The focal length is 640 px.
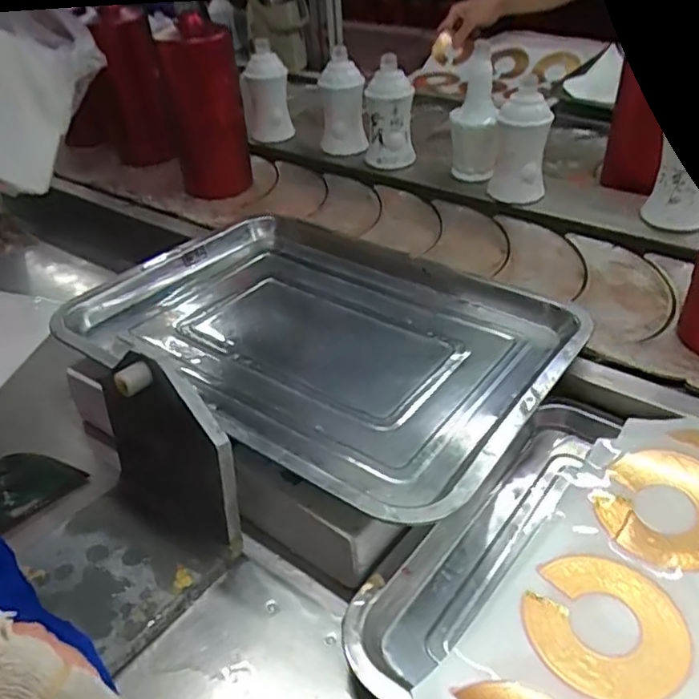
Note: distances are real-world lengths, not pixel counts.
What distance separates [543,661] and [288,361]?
10.09 inches

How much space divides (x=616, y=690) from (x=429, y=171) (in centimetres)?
62.9

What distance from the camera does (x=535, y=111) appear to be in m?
0.64

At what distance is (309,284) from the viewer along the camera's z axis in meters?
0.57

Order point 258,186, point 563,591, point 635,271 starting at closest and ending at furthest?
point 563,591, point 635,271, point 258,186

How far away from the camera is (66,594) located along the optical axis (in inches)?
14.08

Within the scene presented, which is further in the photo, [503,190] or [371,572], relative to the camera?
[503,190]

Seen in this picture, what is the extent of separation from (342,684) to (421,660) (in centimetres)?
4.2

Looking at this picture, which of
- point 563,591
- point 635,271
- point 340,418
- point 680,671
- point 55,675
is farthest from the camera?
point 635,271

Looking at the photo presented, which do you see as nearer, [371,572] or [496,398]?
[371,572]

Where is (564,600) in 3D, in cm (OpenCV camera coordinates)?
(11.9, 13.9, 35.6)

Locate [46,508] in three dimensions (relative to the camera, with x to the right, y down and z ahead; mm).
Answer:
(-198, 104, 420)

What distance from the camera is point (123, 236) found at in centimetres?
79.1

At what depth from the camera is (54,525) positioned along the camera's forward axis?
15.78 inches

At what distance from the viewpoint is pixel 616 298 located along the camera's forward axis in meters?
0.56

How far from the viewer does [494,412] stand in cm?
41.9

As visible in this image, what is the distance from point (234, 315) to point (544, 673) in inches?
13.53

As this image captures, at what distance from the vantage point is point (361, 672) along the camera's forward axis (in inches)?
12.21

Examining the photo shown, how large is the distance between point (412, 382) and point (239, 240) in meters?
0.25

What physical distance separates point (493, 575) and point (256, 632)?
5.41 inches

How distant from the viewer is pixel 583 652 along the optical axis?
1.091ft

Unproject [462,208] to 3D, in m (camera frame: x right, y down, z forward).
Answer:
(0.124, -0.154, 0.704)

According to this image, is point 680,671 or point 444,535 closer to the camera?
point 680,671
